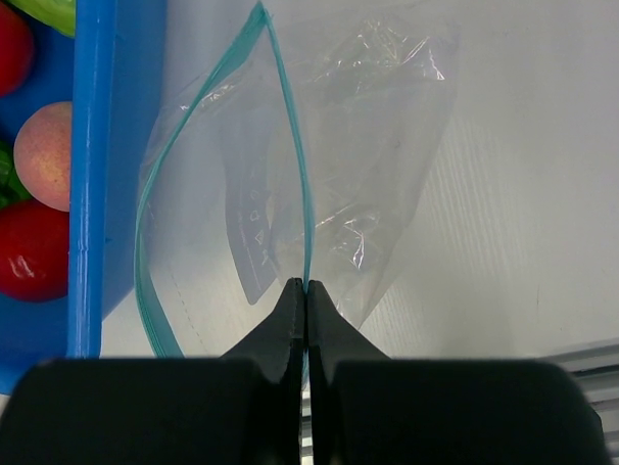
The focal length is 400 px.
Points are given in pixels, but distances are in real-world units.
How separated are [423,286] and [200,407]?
310 mm

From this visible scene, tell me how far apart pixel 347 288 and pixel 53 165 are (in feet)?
0.74

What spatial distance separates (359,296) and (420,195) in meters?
0.10

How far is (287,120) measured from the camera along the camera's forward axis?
1.001 ft

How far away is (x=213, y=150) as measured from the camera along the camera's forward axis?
1.045 ft

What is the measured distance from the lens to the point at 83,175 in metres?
0.20

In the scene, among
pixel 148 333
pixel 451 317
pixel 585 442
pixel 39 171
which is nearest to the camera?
pixel 585 442

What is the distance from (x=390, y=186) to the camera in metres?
0.31

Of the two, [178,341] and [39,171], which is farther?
[178,341]

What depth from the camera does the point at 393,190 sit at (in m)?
0.31

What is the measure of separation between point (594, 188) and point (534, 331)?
4.73 inches

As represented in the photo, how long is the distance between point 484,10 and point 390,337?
0.26 m

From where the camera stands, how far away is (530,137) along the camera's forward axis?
0.962ft

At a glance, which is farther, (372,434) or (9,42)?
(9,42)

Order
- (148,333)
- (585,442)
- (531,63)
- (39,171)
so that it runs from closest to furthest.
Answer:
(585,442)
(39,171)
(531,63)
(148,333)

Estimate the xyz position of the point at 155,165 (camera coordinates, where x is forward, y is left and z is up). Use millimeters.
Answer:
(317, 122, 53)

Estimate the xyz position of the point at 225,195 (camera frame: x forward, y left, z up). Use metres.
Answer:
(0.325, 0.068, 0.030)

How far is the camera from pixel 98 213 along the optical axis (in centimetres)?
20.9

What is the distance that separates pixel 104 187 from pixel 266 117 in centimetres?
14.0

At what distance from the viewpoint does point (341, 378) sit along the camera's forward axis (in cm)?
3.5

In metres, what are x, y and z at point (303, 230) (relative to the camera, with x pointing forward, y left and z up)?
(0.321, 0.005, 0.002)

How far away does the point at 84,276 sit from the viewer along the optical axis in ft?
0.70

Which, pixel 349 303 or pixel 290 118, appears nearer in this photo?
pixel 290 118
